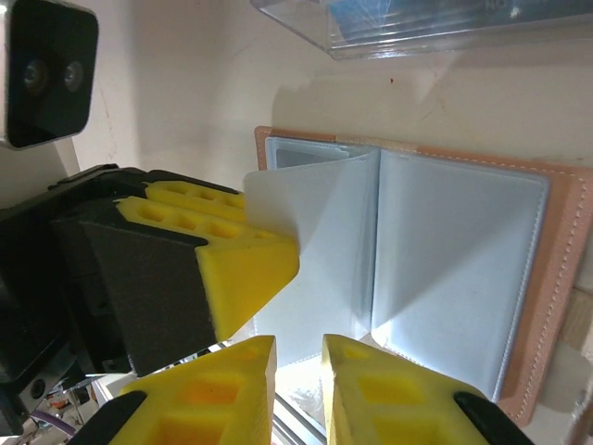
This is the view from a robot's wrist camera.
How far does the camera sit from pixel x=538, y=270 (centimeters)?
Pixel x=538, y=270 sits about 12.2 cm away.

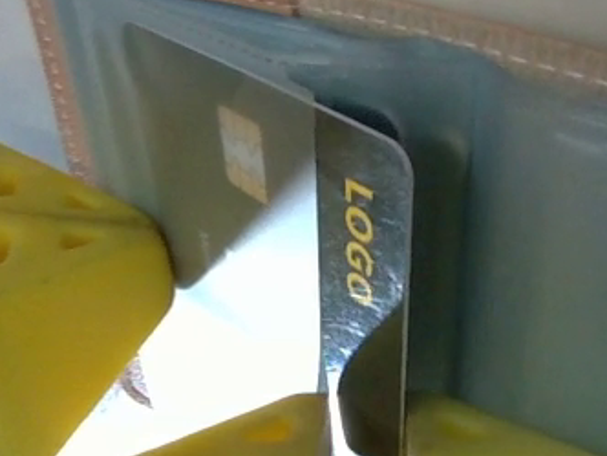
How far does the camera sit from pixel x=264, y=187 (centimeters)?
Pixel x=264, y=187 sits about 9.6 cm away.

